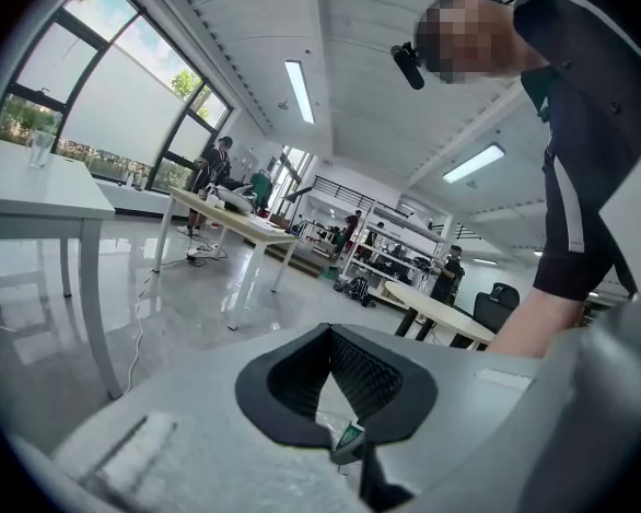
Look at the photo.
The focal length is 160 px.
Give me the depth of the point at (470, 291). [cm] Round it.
484
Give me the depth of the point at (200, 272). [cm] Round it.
152
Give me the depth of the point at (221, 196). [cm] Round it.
115
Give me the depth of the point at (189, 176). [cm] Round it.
260
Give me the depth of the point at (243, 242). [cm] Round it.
331
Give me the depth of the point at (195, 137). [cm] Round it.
222
